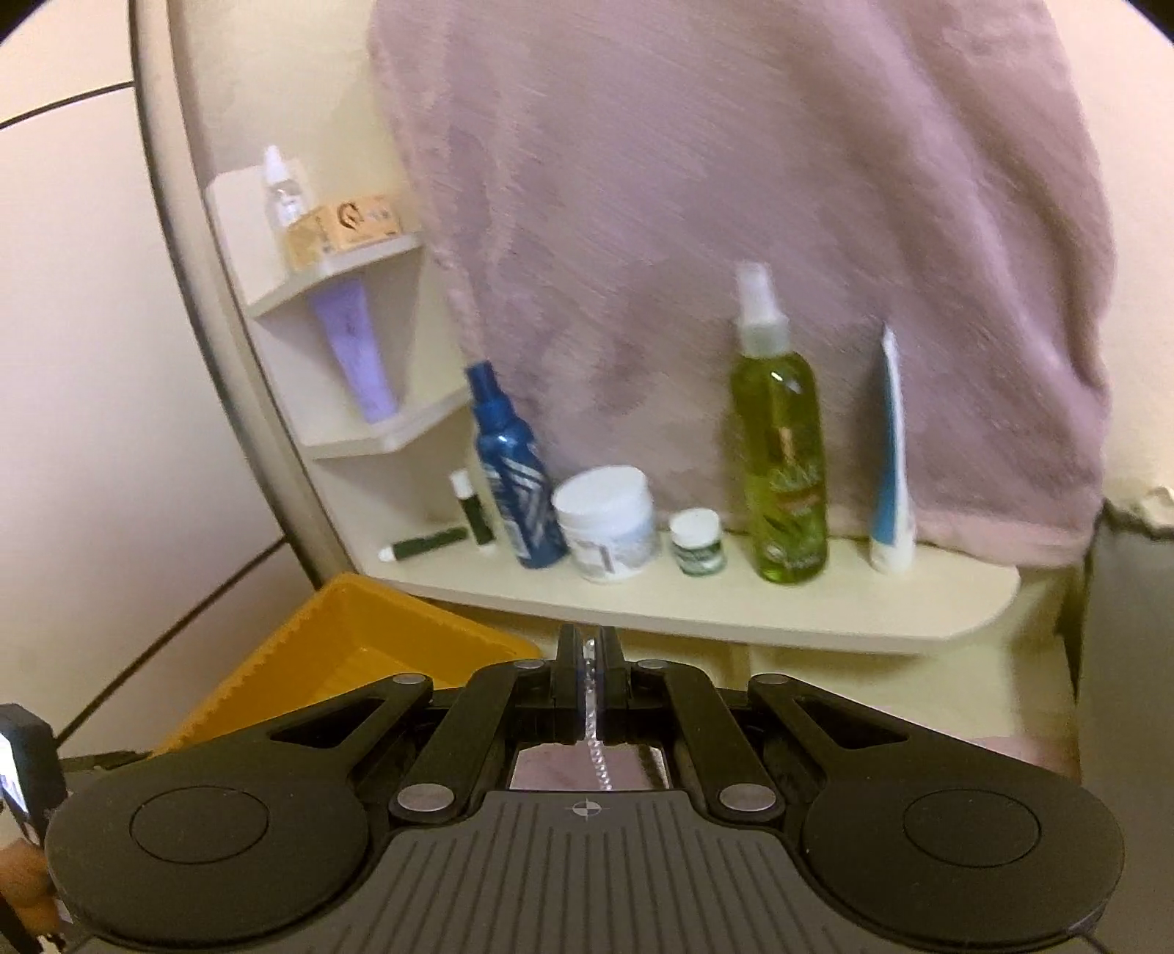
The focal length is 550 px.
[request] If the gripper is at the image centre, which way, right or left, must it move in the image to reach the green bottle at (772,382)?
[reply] right
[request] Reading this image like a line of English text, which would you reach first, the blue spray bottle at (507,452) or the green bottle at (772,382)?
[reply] the blue spray bottle
